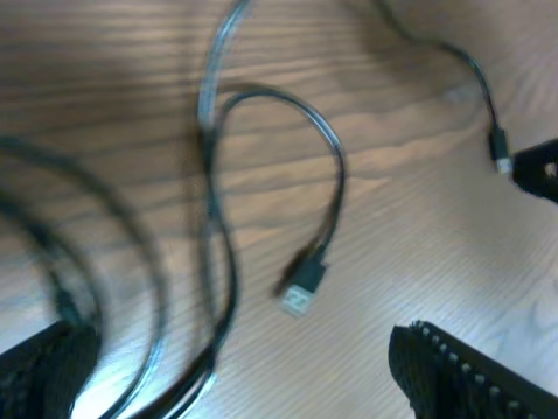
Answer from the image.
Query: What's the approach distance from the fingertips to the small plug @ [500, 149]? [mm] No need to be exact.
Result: 262 mm.
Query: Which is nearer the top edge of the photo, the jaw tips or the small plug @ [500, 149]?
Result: The small plug @ [500, 149].
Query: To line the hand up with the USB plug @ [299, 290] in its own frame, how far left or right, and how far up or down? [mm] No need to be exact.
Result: Right: 29 mm, down: 53 mm.
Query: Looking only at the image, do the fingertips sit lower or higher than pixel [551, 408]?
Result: Higher.
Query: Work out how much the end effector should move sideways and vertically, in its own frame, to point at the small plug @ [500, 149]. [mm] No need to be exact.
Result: Right: 232 mm, down: 29 mm.
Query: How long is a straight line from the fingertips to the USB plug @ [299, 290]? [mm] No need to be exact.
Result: 109 mm.
